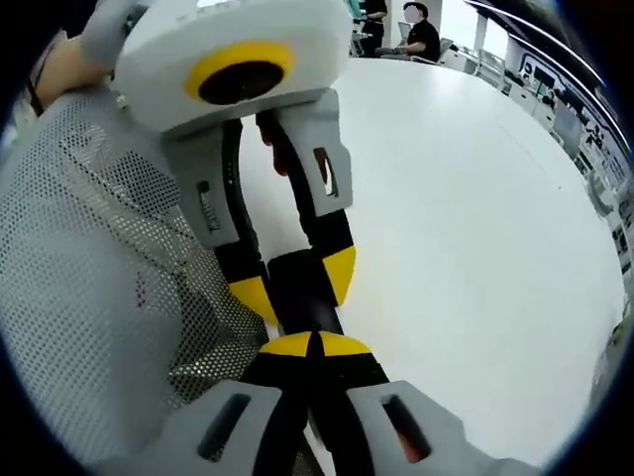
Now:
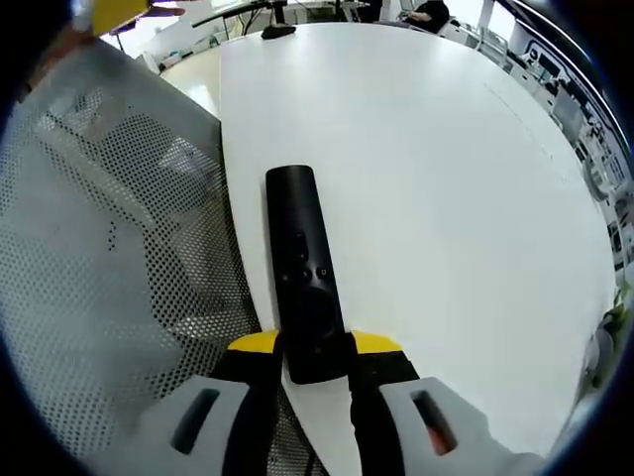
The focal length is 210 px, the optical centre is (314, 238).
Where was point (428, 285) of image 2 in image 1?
[444, 354]
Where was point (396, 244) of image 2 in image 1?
[416, 320]
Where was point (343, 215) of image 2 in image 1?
[366, 294]
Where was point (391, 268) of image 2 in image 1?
[411, 343]
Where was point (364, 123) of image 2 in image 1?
[383, 186]
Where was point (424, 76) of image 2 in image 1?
[436, 120]
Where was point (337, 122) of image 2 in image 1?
[356, 186]
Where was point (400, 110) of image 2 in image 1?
[418, 167]
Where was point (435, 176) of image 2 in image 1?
[453, 241]
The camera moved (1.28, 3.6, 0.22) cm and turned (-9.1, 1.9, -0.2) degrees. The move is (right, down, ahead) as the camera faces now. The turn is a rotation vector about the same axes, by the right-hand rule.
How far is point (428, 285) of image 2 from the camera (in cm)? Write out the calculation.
Match in image 1: (444, 354)
Lens distortion: too large to triangulate
Depth ≈ 13.8 cm
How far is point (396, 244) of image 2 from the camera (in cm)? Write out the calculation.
Match in image 1: (416, 320)
Lens distortion: too large to triangulate
Depth ≈ 14.9 cm
